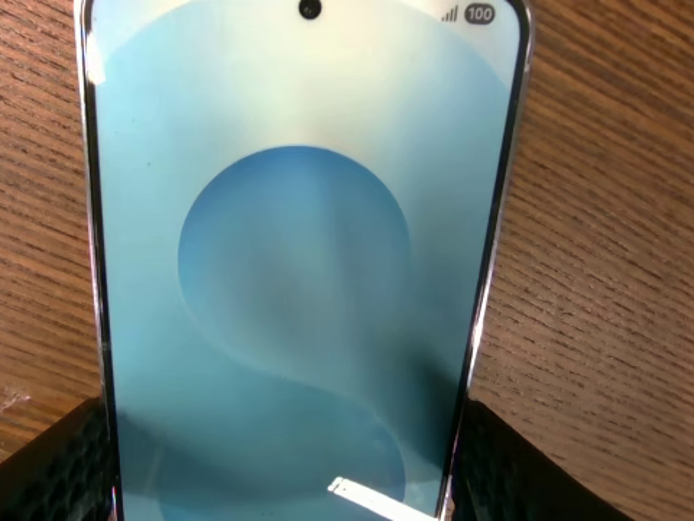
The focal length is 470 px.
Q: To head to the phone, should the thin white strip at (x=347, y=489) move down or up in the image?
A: up
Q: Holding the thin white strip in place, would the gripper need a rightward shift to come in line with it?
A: yes
